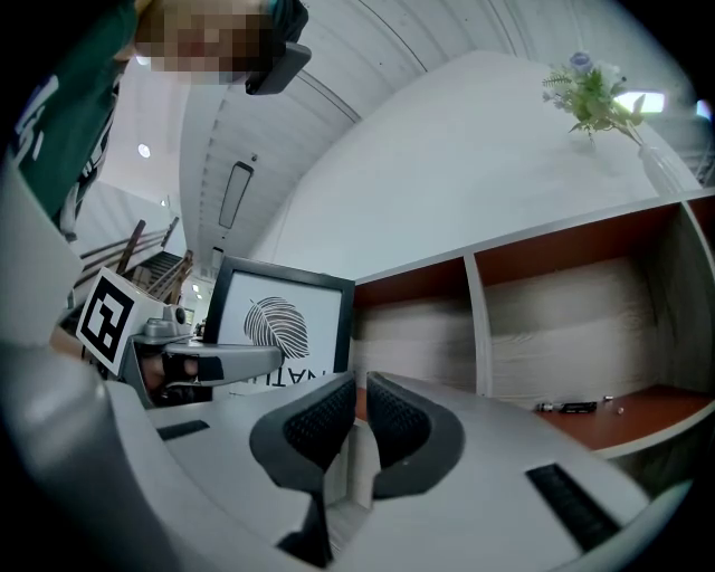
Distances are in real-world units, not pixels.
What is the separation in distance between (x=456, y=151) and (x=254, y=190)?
8.008 feet

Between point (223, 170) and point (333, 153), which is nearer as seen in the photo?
point (333, 153)

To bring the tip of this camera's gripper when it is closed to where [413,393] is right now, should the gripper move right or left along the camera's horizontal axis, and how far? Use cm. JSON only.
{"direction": "right", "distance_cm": 3.4}

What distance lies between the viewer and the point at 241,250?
3.210 meters

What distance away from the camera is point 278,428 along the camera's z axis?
0.147 feet

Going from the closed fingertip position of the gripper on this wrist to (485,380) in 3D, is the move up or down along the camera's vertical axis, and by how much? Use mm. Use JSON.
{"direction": "down", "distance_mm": 40}

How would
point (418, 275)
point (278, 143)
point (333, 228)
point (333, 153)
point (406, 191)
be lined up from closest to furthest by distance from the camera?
point (418, 275), point (406, 191), point (333, 228), point (333, 153), point (278, 143)

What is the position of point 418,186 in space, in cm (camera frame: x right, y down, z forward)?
(17.3, -29.6, 44.3)

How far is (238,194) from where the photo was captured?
1515mm

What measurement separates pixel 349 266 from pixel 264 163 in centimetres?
197.7

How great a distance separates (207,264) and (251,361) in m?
5.582

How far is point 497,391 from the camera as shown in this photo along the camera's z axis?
0.201m

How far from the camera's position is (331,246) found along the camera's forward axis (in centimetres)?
68.5

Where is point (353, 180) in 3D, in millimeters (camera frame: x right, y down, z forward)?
(-31, -516, 746)

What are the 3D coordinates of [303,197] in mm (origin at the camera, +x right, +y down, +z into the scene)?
(-488, -767, 1319)

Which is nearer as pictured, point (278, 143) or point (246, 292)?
point (246, 292)

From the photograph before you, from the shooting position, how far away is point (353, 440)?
0.336 m

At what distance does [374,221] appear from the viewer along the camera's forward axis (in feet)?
1.753

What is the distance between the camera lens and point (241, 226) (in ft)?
8.232

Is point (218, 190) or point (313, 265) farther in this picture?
point (218, 190)

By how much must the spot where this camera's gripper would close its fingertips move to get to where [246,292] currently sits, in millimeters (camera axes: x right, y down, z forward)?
(-116, -46, 57)

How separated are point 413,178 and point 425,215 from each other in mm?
170

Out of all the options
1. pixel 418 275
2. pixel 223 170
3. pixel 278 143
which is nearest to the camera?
pixel 418 275

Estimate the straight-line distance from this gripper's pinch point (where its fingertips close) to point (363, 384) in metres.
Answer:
0.328

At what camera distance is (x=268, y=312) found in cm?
16.6

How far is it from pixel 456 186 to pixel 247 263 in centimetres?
47.0

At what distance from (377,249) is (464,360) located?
0.357m
